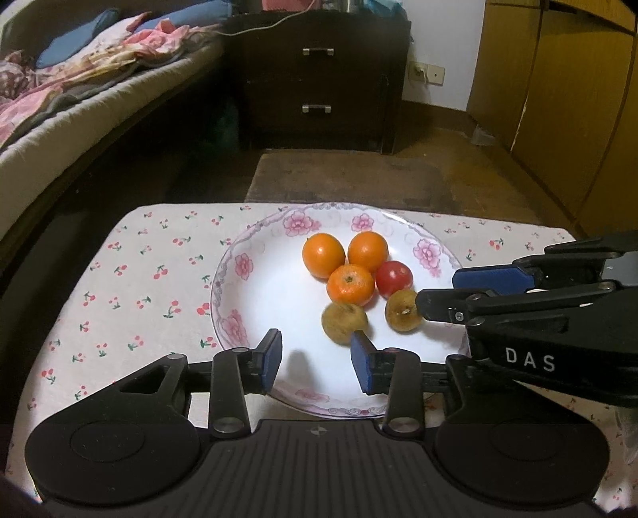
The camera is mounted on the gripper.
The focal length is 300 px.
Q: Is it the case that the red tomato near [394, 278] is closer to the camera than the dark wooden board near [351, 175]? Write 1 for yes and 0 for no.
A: 1
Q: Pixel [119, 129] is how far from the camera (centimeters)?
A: About 32.7 cm.
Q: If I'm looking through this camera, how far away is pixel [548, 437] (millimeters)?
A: About 45 mm.
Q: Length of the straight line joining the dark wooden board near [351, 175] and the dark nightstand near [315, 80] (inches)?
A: About 24.3 in.
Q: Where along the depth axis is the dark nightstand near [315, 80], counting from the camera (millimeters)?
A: About 794 mm.
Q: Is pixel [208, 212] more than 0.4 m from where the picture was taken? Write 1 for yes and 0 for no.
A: 0
